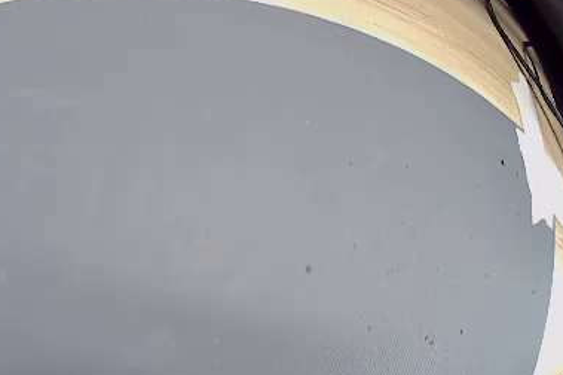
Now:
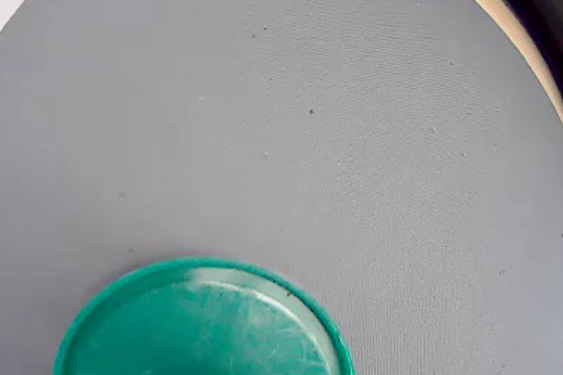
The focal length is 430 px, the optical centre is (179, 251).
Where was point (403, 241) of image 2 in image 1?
out of view
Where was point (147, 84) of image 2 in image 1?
out of view
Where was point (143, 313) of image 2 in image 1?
out of view
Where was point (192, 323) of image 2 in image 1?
out of view
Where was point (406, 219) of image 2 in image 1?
out of view
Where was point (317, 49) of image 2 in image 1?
out of view
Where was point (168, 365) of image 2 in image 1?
out of view
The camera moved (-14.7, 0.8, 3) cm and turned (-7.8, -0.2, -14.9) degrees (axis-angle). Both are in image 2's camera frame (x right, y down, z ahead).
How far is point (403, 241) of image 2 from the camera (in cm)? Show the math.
Same point in image 1: out of view, so can't triangulate
Depth by eye ≈ 10.2 cm
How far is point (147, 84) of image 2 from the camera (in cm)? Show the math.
Same point in image 1: out of view, so can't triangulate
Depth by eye ≈ 11.1 cm
